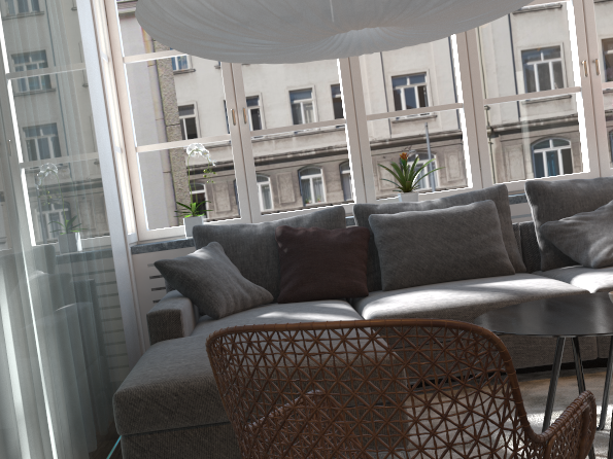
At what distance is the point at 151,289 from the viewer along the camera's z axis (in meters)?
5.21

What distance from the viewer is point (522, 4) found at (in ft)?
10.2

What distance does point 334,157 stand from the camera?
198ft

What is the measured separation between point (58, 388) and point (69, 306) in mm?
431

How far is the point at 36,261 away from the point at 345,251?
2.02 metres

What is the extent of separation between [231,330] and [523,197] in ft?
11.9

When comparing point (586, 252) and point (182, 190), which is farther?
point (182, 190)

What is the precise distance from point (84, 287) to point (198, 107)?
59704 millimetres

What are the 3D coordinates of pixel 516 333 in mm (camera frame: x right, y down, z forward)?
(620, 311, 2742)

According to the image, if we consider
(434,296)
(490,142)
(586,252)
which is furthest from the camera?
(490,142)

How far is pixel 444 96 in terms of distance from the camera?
57962mm

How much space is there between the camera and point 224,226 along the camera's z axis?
4.87m

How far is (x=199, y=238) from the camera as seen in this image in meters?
4.83

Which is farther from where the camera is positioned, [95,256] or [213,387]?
[95,256]

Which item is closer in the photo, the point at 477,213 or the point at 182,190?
the point at 477,213

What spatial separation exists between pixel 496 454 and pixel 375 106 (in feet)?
192

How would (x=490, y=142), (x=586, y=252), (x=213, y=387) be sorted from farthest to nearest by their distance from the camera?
(x=490, y=142) > (x=586, y=252) > (x=213, y=387)

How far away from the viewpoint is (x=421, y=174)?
2305 inches

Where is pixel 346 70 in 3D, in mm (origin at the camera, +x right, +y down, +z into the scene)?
(230, -929, 5439)

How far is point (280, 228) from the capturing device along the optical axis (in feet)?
15.6

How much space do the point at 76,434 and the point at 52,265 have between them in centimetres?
61

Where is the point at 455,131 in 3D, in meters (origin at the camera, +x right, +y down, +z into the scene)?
(9.19, -6.05, 57.81)

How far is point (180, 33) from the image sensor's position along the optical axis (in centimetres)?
289
